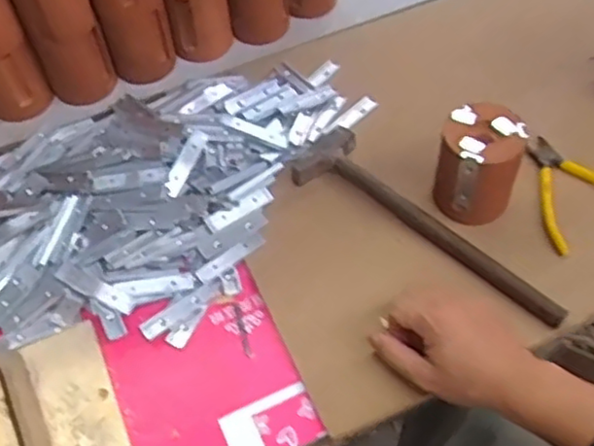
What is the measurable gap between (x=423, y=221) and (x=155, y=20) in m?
0.385

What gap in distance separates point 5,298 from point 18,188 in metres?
0.128

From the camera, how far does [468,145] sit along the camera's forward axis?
618 millimetres

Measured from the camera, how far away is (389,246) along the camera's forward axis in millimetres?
665

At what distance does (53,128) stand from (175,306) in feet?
0.939

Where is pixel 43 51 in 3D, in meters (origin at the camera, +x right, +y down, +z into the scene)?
(-0.281, -0.189, 0.740)

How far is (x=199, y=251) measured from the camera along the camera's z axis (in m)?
0.680

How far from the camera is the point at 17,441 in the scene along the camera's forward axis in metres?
0.577

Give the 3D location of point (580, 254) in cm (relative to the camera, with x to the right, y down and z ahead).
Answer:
(27.5, 3.0, 65.1)

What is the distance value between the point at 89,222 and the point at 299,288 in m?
0.223

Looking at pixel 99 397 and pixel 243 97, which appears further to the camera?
pixel 243 97

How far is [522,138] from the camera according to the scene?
0.634m

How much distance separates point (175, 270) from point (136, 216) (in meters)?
0.066

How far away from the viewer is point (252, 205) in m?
0.701

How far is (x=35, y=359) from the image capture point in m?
0.626

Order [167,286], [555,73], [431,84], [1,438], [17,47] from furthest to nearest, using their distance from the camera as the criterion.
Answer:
1. [431,84]
2. [555,73]
3. [17,47]
4. [167,286]
5. [1,438]

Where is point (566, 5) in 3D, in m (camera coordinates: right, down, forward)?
(0.314, -0.254, 0.784)

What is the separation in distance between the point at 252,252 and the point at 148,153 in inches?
6.01

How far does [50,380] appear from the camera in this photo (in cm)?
61.3

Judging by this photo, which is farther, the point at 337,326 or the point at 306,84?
the point at 306,84

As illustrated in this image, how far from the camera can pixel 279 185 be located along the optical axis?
713mm

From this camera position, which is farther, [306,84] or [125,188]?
[306,84]

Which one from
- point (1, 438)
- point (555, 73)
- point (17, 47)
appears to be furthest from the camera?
point (555, 73)
